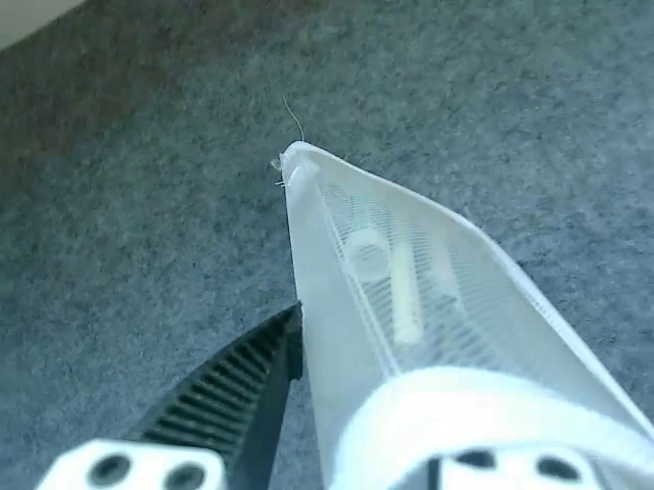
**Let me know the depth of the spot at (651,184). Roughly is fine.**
approximately 26 centimetres

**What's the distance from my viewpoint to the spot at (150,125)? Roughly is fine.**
approximately 33 centimetres

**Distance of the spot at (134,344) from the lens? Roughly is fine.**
approximately 31 centimetres

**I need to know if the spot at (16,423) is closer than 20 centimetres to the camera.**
no

